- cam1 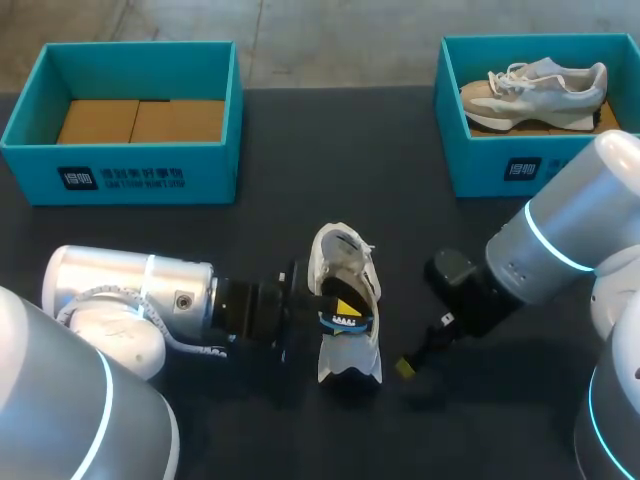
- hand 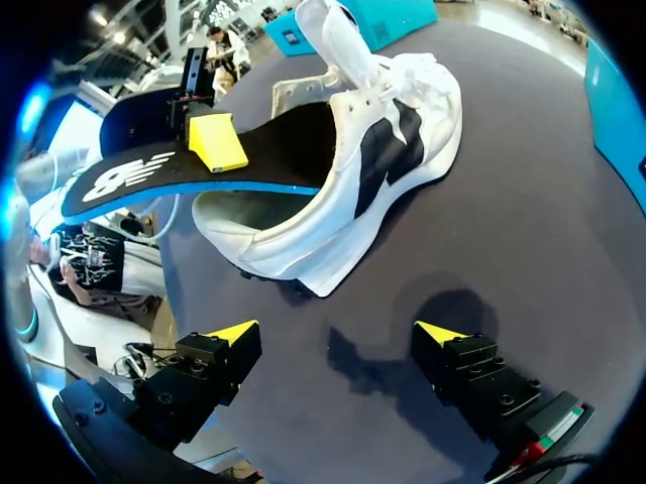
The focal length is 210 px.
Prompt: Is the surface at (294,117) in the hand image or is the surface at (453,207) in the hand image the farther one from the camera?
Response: the surface at (453,207) in the hand image

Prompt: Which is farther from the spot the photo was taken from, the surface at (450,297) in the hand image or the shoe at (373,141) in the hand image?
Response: the surface at (450,297) in the hand image

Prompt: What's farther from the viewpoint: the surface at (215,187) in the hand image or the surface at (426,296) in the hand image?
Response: the surface at (426,296) in the hand image

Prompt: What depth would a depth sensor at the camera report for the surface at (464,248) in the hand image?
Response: 15.2 centimeters

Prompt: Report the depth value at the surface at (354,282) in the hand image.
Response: 18.3 centimeters

